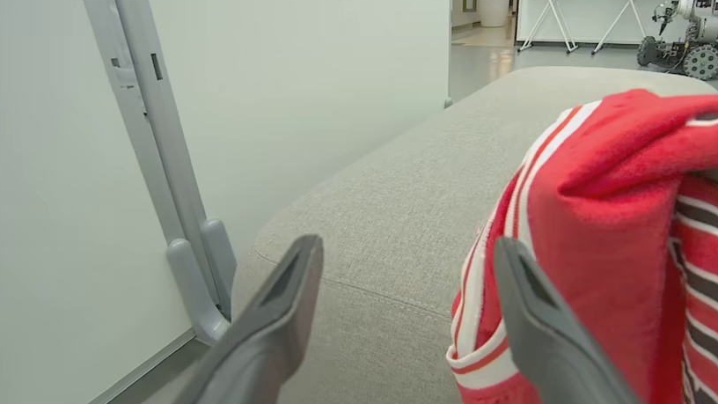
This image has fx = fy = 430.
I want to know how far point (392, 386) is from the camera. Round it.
35 cm.

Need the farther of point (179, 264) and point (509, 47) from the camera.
Point (509, 47).

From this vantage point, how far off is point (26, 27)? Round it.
48 cm.

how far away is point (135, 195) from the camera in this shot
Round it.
61 cm.

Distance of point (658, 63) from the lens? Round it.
275 cm.

